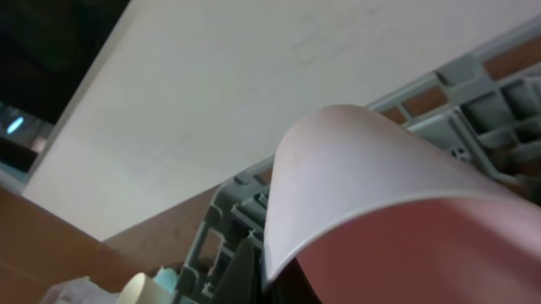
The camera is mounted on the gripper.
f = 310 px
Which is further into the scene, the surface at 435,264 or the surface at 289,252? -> surface at 435,264
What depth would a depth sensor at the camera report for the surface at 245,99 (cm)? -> 55.1
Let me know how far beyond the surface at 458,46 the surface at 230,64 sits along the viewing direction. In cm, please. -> 10.4
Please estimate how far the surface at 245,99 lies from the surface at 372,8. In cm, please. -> 24.9
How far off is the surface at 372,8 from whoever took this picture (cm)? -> 39.7
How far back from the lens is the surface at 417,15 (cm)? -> 39.1
